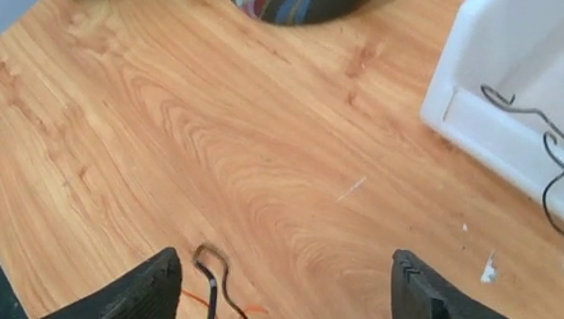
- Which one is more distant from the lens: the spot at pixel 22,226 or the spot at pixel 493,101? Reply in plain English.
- When the spot at pixel 22,226 and the spot at pixel 493,101 are compared by camera distance, the farther is the spot at pixel 22,226.
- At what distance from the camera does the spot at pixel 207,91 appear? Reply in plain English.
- Looking through the camera, the spot at pixel 207,91 is about 413 mm away.
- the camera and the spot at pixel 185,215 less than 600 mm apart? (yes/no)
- Yes.
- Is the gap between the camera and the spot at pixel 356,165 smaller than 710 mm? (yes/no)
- Yes.
